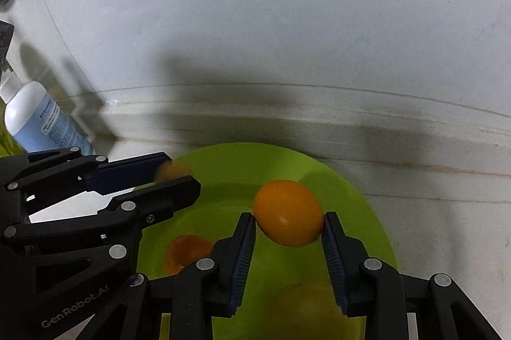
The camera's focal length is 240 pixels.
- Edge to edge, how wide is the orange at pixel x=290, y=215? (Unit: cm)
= 3.6
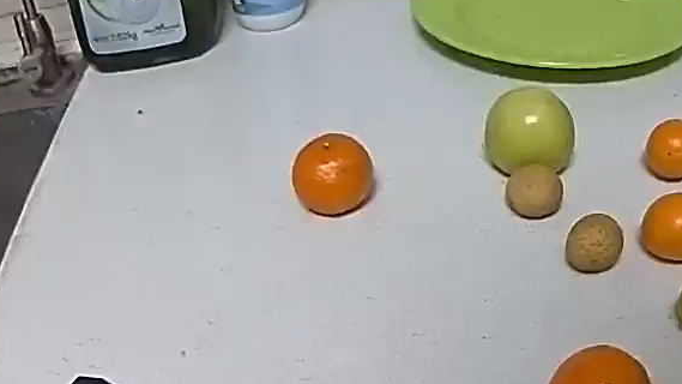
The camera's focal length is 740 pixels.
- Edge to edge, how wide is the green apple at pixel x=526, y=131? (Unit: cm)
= 4.8
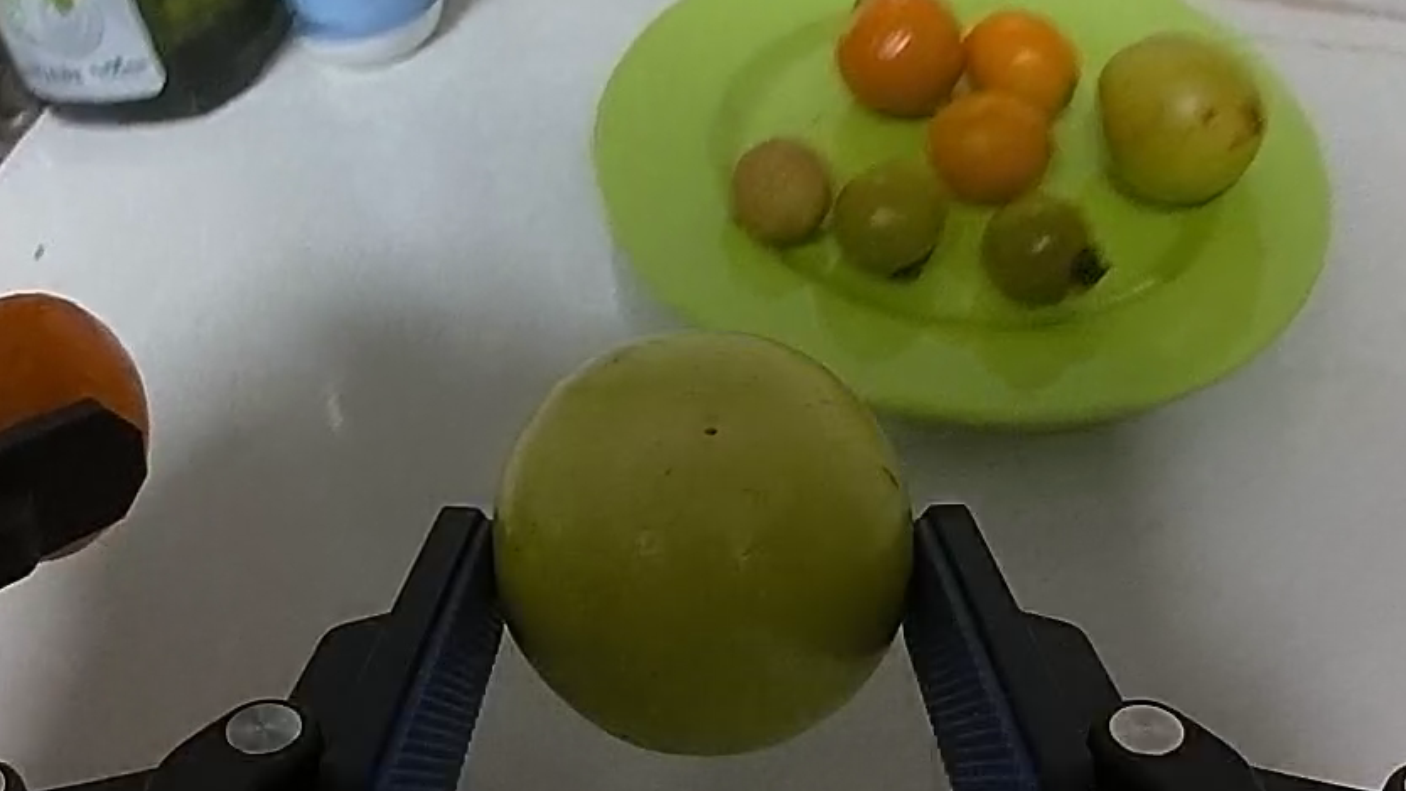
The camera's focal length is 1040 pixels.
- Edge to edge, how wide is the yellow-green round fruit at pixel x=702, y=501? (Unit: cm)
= 4.3
